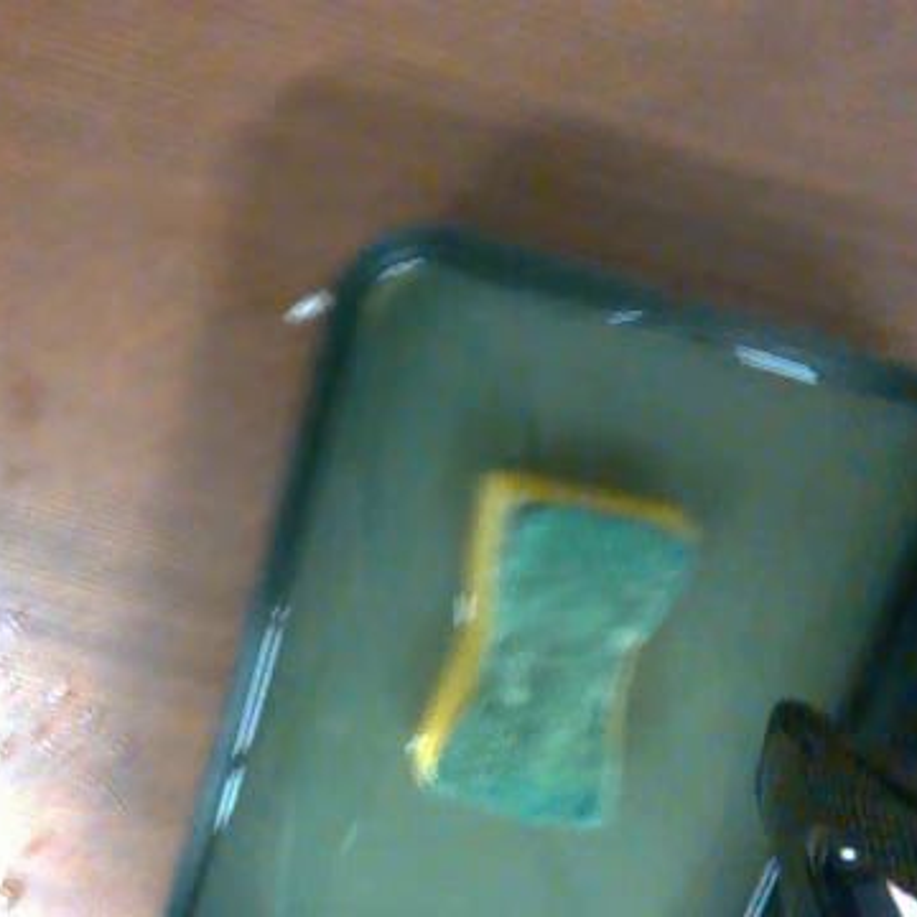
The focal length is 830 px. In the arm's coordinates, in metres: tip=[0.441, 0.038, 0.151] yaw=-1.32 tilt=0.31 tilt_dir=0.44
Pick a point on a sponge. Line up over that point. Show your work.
Sponge: at (579, 548)
Spot straight below the gripper: (388, 493)
Gap right in the picture ≈ 0.052 m
Gap up in the picture ≈ -0.009 m
Picture right, in the arm's axes = (cos(yaw), sin(yaw)) = (cos(-1.32), sin(-1.32)) = (0.248, -0.969)
Picture up, in the arm's axes = (-sin(yaw), cos(yaw)) = (0.969, 0.248)
Move = gap right * picture right + gap up * picture up = 0.052 * (0.248, -0.969) + (-0.009) * (0.969, 0.248) = (0.004, -0.053) m
Goal = tip + move = (0.441, 0.038) + (0.004, -0.053) = (0.445, -0.015) m
Length of the move = sqrt(0.004^2 + (-0.053)^2) = 0.053 m
Lined up to begin with (within 0.02 m)? 0.053 >= 0.02, so no
